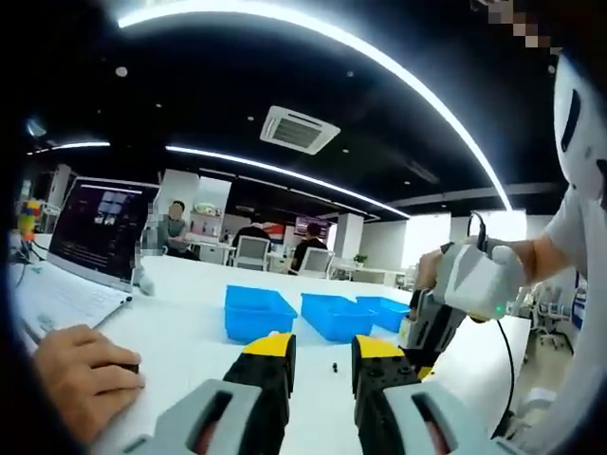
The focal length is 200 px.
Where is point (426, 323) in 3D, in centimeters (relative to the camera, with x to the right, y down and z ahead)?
(11.4, 8.1, 17.6)

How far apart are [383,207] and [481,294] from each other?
4.913 metres

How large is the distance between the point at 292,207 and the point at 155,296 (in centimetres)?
502.2

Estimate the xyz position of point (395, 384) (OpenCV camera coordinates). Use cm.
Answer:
(3.3, 5.8, 6.4)

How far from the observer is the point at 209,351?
216 mm

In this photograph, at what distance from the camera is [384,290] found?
117.1cm

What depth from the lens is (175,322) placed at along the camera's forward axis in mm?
255

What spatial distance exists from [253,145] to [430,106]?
2.766 meters

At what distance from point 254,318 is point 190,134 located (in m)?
3.677

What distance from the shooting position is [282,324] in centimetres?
30.2

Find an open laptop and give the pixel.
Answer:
(100, 227)

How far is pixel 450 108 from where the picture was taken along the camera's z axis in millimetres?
1363

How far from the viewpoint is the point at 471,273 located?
0.136 m

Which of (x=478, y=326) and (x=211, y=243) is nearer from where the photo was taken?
(x=478, y=326)

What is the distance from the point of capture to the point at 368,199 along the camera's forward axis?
4626 mm

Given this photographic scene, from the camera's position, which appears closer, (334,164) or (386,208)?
(334,164)

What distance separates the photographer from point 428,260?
0.207 meters

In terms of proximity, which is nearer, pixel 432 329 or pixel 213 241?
pixel 432 329
